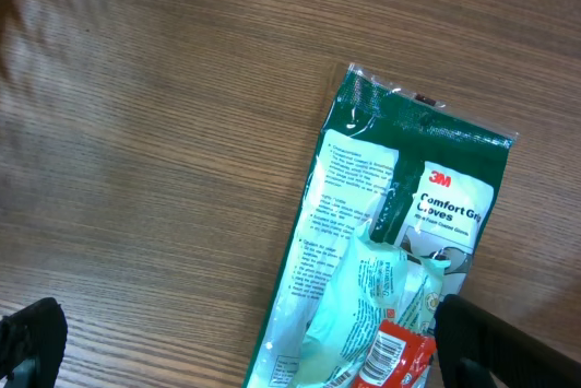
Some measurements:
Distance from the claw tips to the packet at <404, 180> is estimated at 185 mm.
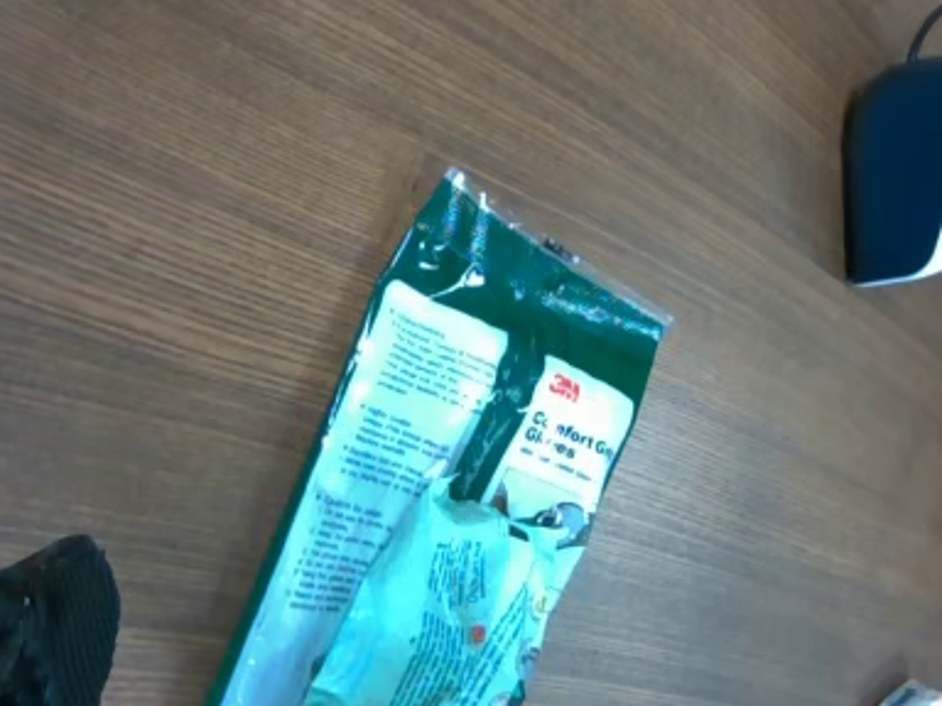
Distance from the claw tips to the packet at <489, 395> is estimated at 207 mm.
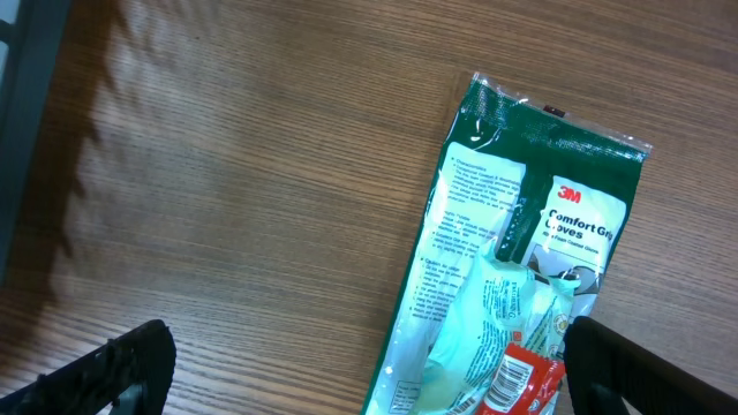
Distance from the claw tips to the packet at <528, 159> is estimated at 193 mm.
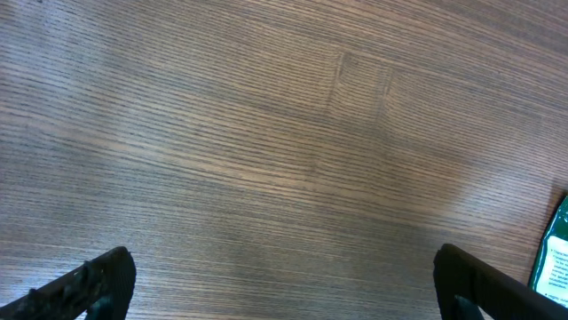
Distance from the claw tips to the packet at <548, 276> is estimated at 262 mm.
